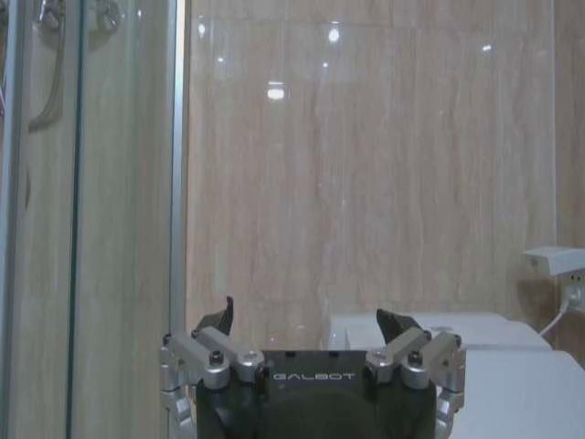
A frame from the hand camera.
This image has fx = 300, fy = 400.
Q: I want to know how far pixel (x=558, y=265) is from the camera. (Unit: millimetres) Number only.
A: 704
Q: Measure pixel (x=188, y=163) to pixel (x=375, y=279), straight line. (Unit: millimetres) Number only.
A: 565
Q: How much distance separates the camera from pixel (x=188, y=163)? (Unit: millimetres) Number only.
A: 811
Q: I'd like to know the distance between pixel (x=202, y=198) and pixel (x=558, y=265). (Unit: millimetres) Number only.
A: 903
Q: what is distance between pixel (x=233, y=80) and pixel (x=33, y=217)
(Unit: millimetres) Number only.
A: 579
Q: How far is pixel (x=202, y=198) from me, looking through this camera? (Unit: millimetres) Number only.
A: 812
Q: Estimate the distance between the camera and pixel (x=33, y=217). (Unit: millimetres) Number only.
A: 359
